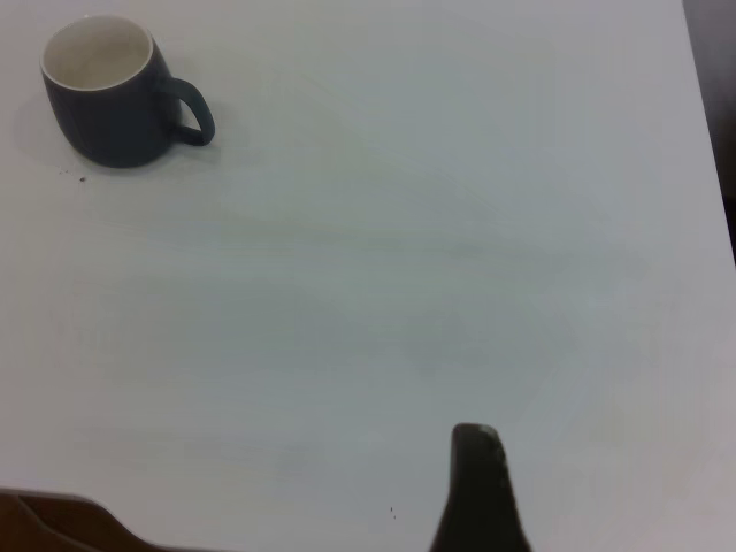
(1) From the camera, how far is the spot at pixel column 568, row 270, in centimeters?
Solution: 53.9 cm
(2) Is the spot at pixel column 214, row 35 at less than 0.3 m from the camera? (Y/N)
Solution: N
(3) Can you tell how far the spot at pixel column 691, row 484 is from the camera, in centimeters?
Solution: 46.3 cm
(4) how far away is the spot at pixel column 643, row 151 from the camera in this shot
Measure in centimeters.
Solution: 59.7 cm
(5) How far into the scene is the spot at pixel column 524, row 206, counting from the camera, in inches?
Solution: 22.3 in
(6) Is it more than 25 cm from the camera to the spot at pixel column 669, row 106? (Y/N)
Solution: Y
